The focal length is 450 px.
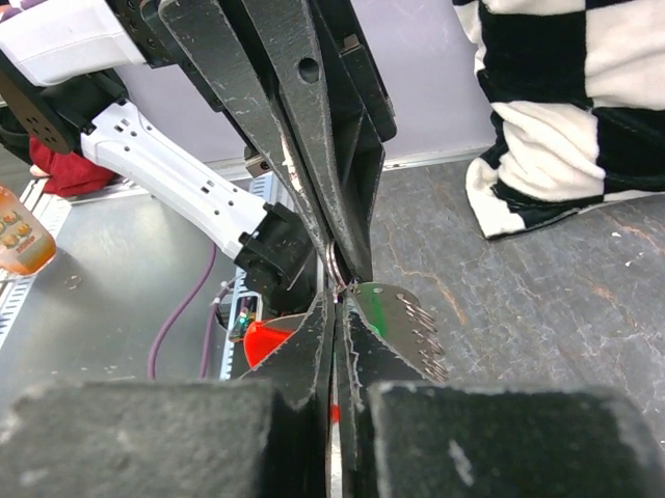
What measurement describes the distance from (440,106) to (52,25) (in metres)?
0.53

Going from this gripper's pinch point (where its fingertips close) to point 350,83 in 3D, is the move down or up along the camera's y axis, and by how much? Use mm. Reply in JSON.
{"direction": "up", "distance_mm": 87}

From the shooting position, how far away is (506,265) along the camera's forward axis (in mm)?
572

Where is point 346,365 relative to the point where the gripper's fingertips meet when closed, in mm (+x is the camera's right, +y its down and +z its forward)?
(2, 5, -63)

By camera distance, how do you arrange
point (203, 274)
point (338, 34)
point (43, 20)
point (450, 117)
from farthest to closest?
1. point (450, 117)
2. point (203, 274)
3. point (43, 20)
4. point (338, 34)

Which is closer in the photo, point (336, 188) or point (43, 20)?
point (336, 188)

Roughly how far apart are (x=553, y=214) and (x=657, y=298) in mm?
156

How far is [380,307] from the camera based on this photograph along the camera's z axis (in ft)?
0.54

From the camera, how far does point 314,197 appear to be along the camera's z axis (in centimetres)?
16.8

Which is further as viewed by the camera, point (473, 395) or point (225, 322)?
point (225, 322)

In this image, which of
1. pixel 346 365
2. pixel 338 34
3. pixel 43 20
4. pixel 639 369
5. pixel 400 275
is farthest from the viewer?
pixel 400 275

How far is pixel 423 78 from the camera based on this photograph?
2.224 feet

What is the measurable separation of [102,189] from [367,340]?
85.1cm

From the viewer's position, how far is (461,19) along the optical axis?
55.6 cm

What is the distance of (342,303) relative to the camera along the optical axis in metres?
0.13

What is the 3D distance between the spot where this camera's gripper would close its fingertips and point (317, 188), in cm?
4.4

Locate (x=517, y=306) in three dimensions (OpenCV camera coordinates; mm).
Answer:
(223, 69, 533)

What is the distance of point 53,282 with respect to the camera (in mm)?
697

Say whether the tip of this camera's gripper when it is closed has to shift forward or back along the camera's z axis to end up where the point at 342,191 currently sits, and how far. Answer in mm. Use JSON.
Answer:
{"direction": "forward", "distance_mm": 22}

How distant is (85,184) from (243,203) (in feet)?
1.56

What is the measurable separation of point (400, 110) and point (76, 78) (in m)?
0.46

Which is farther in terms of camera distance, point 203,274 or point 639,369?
point 203,274

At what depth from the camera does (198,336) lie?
1.930ft

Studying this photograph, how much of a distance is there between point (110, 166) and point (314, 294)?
0.28m

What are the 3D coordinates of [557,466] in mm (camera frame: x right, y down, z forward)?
(15, 14, 29)

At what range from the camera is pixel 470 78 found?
67.1 cm

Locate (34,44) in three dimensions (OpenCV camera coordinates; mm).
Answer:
(-240, -166, 364)
